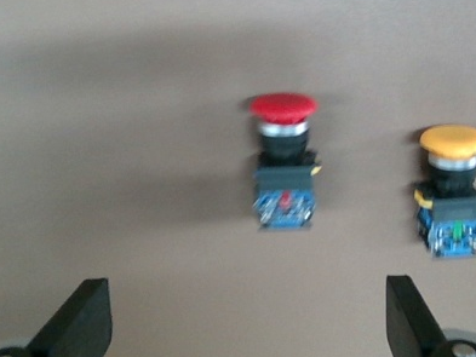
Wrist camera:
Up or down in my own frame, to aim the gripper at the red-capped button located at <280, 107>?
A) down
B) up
B) up
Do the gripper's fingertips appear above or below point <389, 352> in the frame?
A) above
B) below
A) above
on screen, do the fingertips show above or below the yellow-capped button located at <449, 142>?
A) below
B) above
A) below
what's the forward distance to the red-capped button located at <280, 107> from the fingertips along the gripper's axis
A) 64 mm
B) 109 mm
B) 109 mm
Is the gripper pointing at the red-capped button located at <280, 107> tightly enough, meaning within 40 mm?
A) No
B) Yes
A) No
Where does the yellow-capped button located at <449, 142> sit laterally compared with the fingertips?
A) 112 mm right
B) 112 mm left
A) 112 mm right
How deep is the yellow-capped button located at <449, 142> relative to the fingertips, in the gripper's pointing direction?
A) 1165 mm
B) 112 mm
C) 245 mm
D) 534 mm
B) 112 mm
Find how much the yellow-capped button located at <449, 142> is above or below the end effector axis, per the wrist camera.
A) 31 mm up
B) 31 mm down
A) 31 mm up
